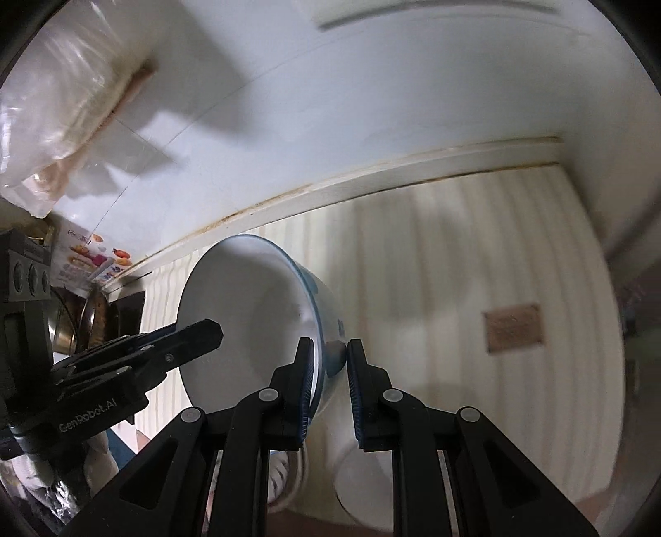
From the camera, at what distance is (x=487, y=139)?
0.837ft

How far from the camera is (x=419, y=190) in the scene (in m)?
0.327

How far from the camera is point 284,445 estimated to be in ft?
0.202

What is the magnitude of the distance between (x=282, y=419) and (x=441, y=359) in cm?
23.1

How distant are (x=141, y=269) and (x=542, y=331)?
2.924ft

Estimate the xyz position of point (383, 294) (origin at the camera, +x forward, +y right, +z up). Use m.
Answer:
(0.305, 0.065, -0.015)

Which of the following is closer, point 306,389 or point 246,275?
point 306,389

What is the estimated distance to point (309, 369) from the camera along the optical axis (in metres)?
0.094

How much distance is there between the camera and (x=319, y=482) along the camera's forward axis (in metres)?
0.254

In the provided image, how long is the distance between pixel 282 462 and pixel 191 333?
23.3 centimetres

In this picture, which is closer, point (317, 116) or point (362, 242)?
point (317, 116)

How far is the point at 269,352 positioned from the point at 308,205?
0.944 ft

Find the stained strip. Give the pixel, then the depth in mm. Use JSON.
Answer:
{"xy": [372, 182], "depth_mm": 342}

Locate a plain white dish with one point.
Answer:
(364,483)

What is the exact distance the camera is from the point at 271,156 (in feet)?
1.020

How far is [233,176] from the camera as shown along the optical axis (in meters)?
0.339

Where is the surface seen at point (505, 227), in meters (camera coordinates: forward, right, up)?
(0.258, 0.216, 0.066)

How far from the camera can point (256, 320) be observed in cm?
16.0
